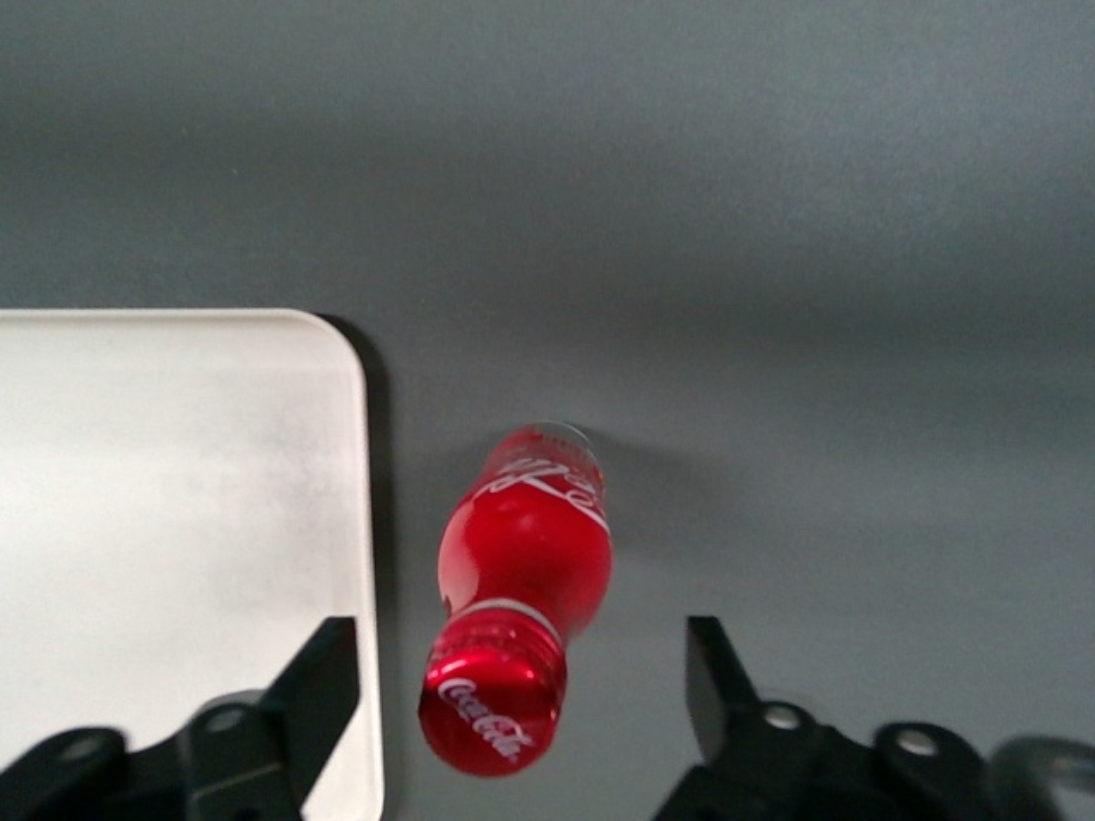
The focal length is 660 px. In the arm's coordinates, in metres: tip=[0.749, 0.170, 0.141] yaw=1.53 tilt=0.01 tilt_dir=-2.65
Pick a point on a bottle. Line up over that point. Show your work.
Bottle: pixel (522, 590)
Spot straight below the gripper: (513, 637)
Offset right in the picture ≈ 0.003 m
Offset up in the picture ≈ 0.017 m
Picture right, in the arm's axes = (cos(yaw), sin(yaw)) = (cos(1.53), sin(1.53)) = (0.041, 0.999)
Picture up, in the arm's axes = (-sin(yaw), cos(yaw)) = (-0.999, 0.041)
Move = offset right × picture right + offset up × picture up = 0.003 × (0.041, 0.999) + 0.017 × (-0.999, 0.041) = (-0.017, 0.004) m
Goal = tip + move = (0.749, 0.170) + (-0.017, 0.004) = (0.732, 0.174) m
Length of the move = √((-0.017)² + 0.004²) = 0.017 m
Already lined up (within 0.02 m)? 0.017 < 0.02, so yes
